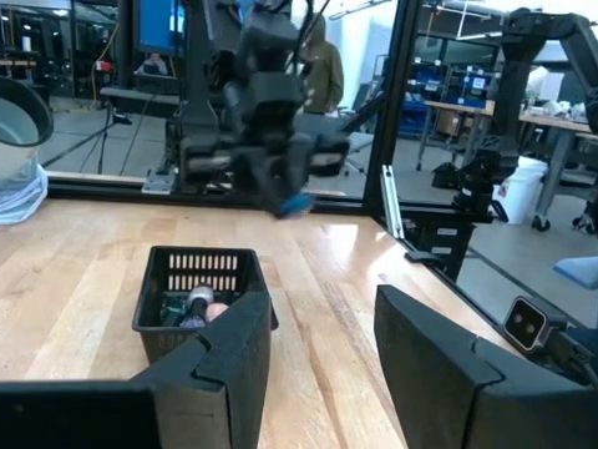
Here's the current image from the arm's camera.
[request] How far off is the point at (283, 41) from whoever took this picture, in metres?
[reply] 0.41 metres
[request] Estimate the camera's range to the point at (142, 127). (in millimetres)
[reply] 1320 millimetres
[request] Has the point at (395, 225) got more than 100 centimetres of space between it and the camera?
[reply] No
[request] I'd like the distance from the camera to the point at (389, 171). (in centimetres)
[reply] 78 centimetres
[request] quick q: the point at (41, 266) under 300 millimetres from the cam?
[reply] No
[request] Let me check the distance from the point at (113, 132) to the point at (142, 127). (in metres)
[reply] 0.14 metres
